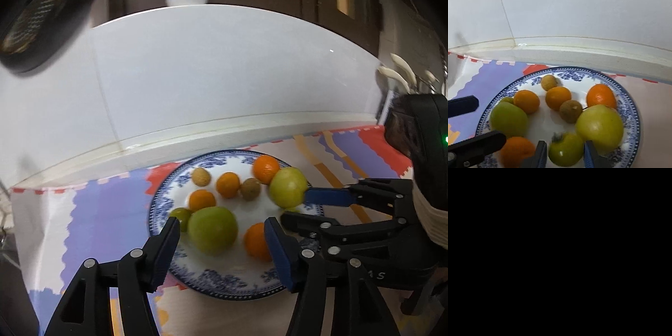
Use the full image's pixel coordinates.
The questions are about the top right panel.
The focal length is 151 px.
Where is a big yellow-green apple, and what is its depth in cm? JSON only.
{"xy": [600, 128], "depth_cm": 13.1}
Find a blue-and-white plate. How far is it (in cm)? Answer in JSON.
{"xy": [628, 112], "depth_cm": 17.5}
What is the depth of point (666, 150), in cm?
14.3
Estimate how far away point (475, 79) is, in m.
0.317
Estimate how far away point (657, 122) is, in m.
0.170
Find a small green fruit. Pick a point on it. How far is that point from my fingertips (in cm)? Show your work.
Where the fingertips would meet: at (566, 145), depth ~ 12.9 cm
Small green fruit: at (565, 150), depth ~ 10.3 cm
Ahead = object depth - fingertip depth = 10.3 - 12.9 = -2.6 cm
Right of the fingertips ~ -0.1 cm
Down from the fingertips ~ -0.4 cm
Straight-line distance = sqrt(ahead**2 + right**2 + down**2) = sqrt((-2.6)**2 + (-0.1)**2 + (-0.4)**2) = 2.6 cm
